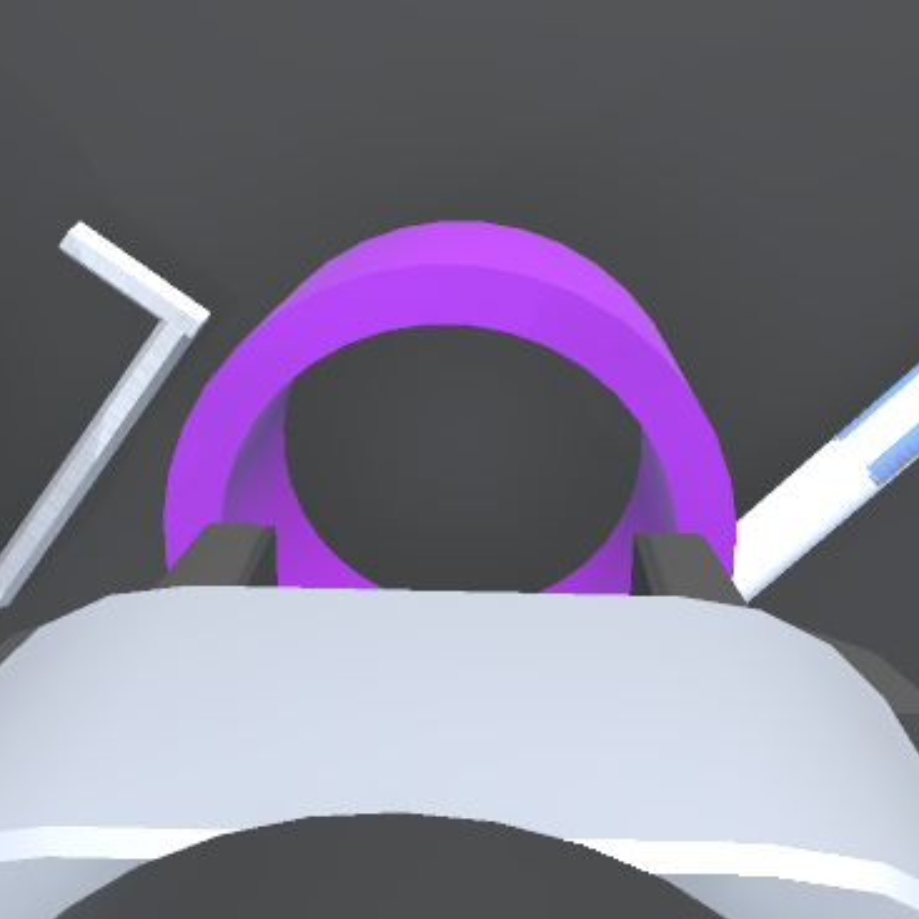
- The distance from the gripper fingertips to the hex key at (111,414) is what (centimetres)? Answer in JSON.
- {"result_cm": 9.2}
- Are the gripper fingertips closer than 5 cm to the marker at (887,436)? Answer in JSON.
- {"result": false}
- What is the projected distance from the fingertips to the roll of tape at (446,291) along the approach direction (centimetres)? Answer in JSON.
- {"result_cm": 1.4}
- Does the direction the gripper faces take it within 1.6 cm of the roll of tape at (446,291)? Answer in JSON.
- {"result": false}
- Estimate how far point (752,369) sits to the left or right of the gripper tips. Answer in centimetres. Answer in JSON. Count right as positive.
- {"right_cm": 5.9}
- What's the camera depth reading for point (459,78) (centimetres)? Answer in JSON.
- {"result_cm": 20.0}
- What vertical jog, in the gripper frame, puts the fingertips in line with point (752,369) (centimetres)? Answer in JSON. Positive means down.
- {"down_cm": -1.4}
